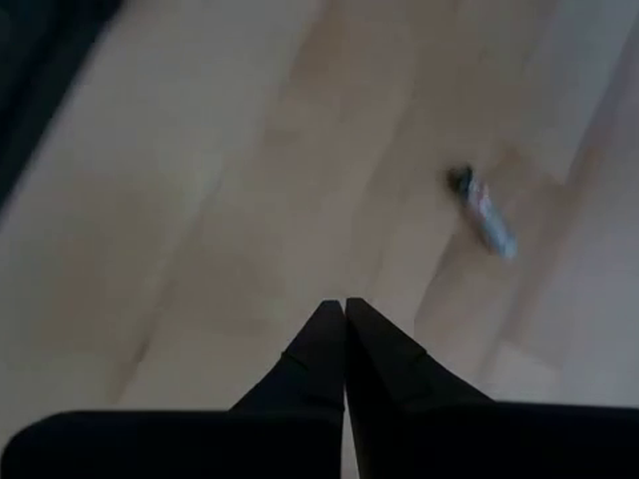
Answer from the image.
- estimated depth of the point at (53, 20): 122 mm
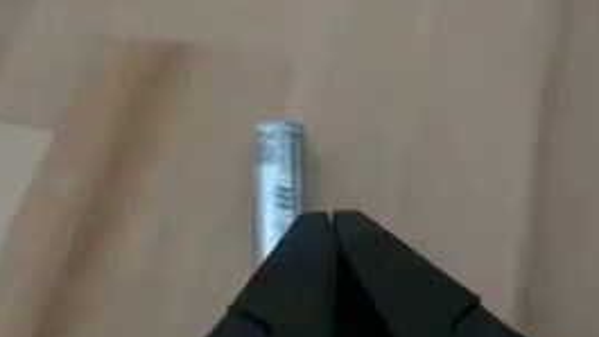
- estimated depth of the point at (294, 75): 152 mm
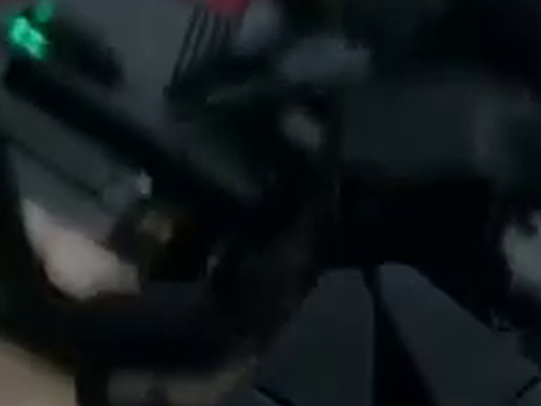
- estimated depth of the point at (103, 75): 930 mm
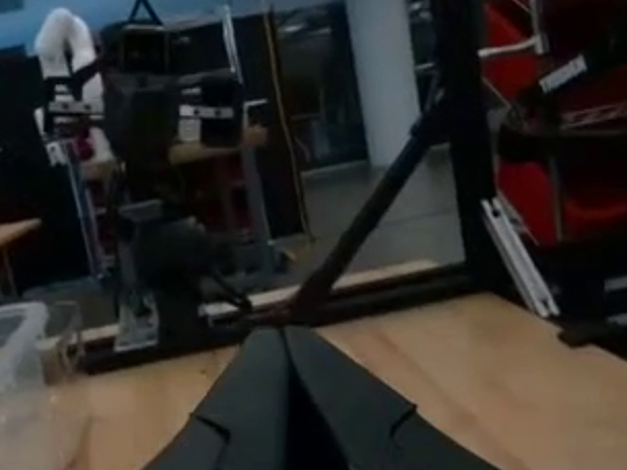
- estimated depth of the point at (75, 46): 2631 mm
